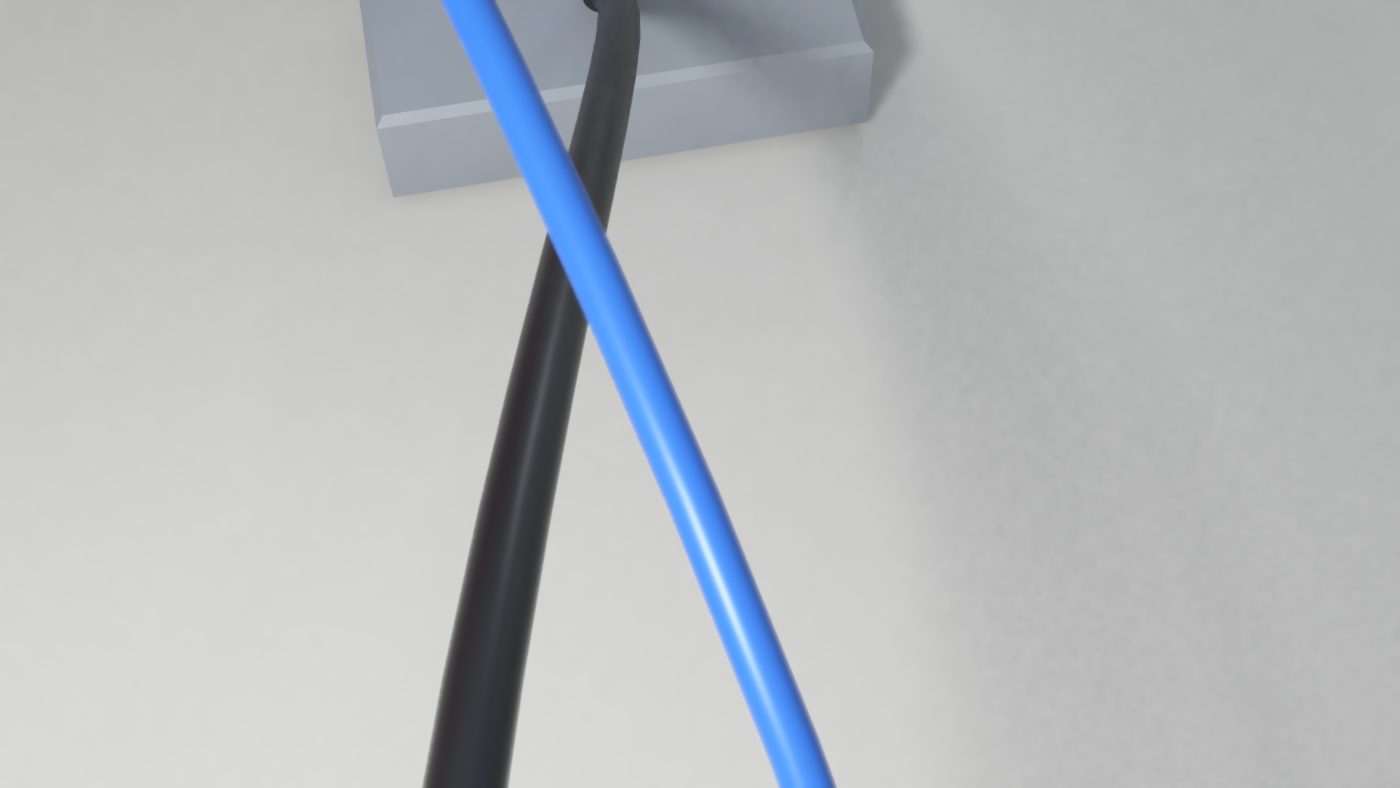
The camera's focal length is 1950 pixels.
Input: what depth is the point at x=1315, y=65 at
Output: Close to 48.2 cm.
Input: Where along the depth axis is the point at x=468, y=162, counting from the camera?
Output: 45.6 cm from the camera.
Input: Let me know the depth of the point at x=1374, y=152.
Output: The point at x=1374, y=152 sits about 46.7 cm away.
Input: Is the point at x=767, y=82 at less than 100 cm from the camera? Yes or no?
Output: yes
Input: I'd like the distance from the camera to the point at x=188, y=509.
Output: The camera is 42.2 cm from the point at x=188, y=509.
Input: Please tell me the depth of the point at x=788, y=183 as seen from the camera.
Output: The depth is 46.5 cm.
